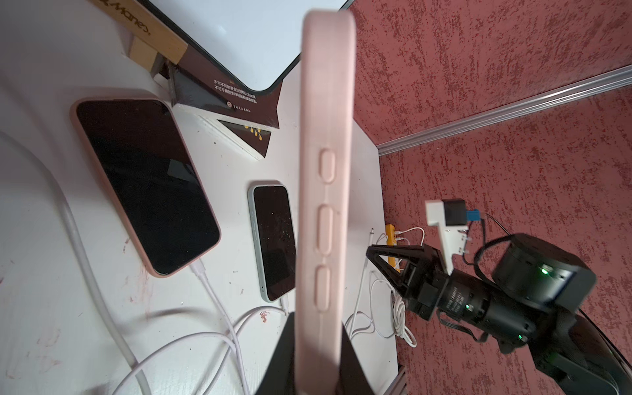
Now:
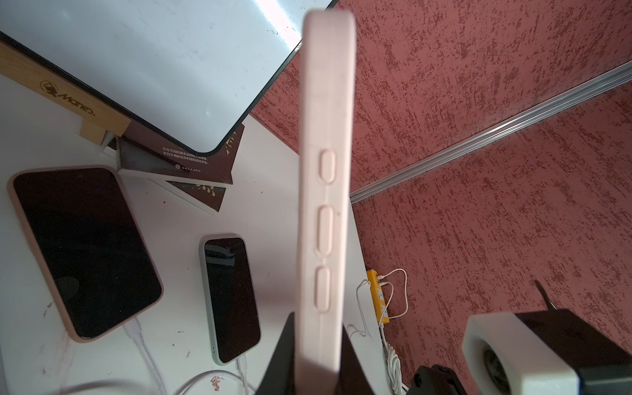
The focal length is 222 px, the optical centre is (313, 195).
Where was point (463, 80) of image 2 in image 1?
[553, 23]
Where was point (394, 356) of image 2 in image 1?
[400, 303]
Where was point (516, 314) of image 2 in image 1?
moved
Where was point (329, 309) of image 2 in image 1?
moved
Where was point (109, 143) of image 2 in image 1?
[160, 70]
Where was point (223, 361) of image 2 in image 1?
[270, 299]
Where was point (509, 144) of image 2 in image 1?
[575, 111]
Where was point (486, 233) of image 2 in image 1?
[519, 206]
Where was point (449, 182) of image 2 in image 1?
[491, 146]
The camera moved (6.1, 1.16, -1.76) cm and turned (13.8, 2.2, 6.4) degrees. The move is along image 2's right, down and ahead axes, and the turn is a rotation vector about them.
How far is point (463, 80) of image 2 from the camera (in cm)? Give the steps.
In image 1: (553, 23)
Lens distortion: small, but non-square pixels can throw off triangulation
Estimated depth ~ 56.8 cm
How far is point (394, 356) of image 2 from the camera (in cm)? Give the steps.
In image 1: (400, 303)
Lens distortion: small, but non-square pixels can throw off triangulation
Estimated depth ~ 63.5 cm
